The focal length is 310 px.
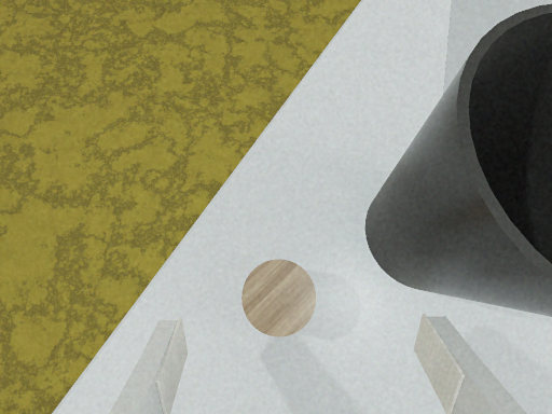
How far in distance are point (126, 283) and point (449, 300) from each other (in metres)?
1.084

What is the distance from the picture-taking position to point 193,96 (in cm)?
126.8

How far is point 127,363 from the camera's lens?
143 mm

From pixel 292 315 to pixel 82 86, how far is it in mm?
1478

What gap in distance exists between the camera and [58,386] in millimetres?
939

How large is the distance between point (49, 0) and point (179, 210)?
1169mm

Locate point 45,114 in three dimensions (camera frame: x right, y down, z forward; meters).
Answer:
(-0.905, -0.363, 1.201)

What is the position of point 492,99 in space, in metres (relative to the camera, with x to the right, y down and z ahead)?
(0.082, -0.041, 0.116)

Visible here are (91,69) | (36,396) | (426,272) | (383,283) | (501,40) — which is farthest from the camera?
(91,69)

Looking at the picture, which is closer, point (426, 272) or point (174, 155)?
point (426, 272)

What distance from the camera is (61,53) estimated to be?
128.8cm

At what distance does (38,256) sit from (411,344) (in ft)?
4.130

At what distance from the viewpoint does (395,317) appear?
6.17 inches

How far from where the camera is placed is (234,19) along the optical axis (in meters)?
1.399

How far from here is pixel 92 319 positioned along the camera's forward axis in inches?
39.34

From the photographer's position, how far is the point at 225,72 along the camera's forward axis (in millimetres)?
1312

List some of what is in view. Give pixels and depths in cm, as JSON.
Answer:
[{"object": "cup", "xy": [451, 192], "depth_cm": 7.7}, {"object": "cylinder", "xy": [278, 298], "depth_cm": 12.6}]

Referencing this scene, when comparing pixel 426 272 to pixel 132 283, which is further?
pixel 132 283
